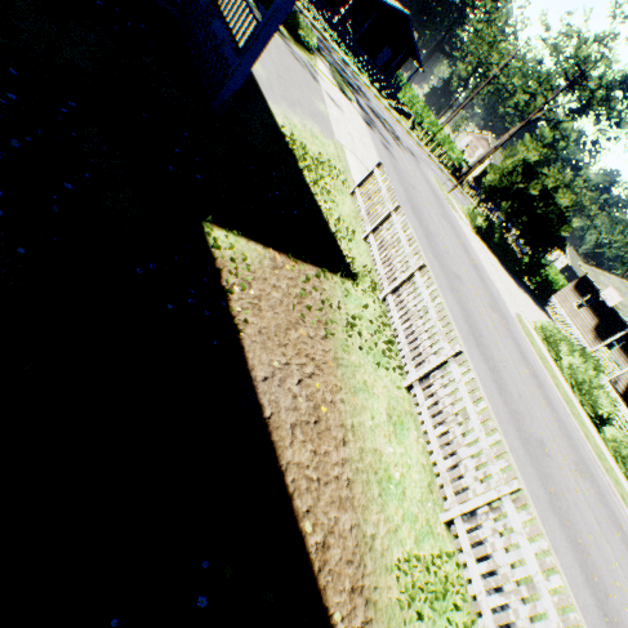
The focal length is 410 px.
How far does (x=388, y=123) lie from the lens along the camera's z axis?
110 feet

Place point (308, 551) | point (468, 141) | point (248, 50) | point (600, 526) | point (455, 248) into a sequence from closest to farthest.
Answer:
point (308, 551) < point (248, 50) < point (600, 526) < point (455, 248) < point (468, 141)

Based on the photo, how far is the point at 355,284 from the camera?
29.0 feet

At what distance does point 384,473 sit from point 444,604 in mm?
1710

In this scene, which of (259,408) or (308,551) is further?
(259,408)

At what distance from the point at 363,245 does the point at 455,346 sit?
471cm

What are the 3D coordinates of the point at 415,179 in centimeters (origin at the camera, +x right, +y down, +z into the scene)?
(629, -809, 2553)

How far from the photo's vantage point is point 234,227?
695 centimetres

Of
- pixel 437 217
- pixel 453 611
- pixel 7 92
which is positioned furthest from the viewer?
pixel 437 217

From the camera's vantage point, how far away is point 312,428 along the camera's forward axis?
5.13 metres

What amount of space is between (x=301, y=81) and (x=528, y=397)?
1546cm

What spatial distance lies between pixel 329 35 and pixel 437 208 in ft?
77.4

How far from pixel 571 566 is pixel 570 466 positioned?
511cm

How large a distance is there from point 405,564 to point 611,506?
491 inches

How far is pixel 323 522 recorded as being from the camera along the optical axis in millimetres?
4281

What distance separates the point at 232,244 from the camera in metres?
6.51

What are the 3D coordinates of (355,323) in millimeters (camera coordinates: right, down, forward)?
(792, 188, 7703)

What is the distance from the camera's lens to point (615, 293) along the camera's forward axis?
31.6m

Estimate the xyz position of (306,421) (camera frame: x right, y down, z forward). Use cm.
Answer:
(-9, 136, 515)

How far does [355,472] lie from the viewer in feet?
16.8

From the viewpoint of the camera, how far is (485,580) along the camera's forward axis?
16.1 ft

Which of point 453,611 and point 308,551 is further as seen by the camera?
point 453,611
